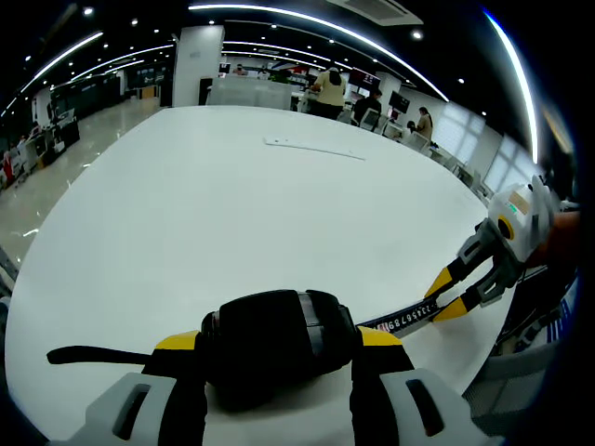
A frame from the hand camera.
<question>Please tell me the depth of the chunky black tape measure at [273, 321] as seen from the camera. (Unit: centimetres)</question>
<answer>7.1</answer>
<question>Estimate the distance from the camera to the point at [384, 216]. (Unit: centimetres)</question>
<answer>31.2</answer>
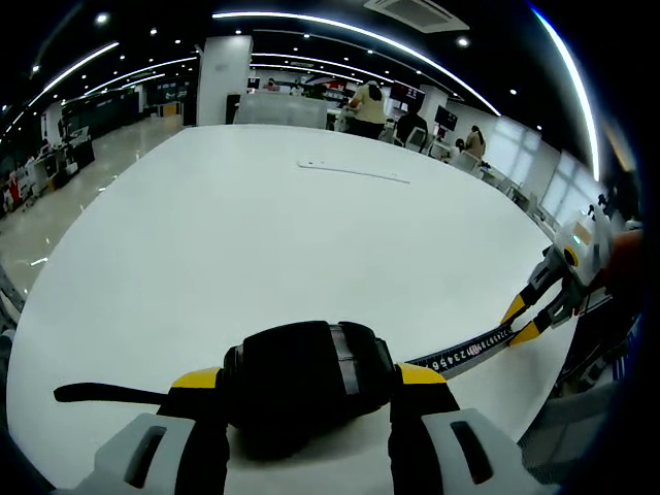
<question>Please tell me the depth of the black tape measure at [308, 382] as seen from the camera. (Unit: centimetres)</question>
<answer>6.7</answer>
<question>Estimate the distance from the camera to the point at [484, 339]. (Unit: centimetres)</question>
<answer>17.6</answer>
